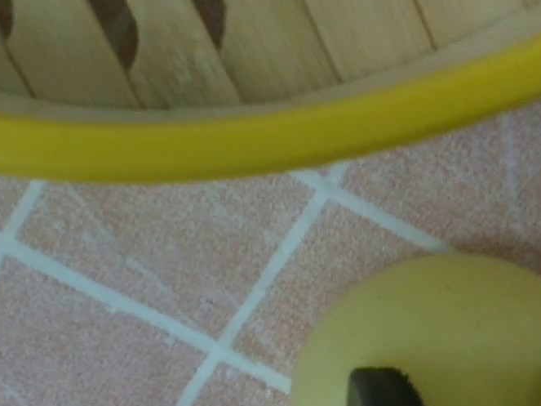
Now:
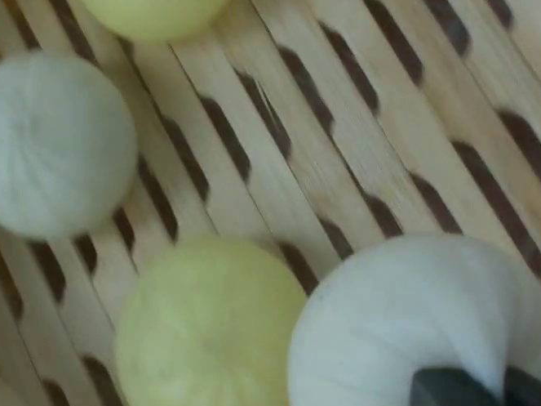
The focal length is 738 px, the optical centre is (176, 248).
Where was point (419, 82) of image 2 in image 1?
out of view
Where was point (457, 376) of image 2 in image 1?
on the gripper
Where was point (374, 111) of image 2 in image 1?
out of view
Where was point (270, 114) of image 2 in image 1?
out of view
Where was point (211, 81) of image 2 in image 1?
out of view
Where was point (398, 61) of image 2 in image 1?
out of view
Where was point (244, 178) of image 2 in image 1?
out of view
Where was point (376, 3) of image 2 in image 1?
out of view
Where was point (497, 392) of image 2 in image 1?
on the gripper
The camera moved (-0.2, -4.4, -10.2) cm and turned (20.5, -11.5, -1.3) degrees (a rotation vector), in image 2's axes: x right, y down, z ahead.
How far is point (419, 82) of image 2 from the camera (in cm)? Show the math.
In image 1: out of view, so can't triangulate
Depth by eye: about 21.3 cm
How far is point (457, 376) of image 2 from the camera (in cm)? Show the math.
In image 1: it moves with the camera, so can't triangulate
Depth by eye: about 9.9 cm
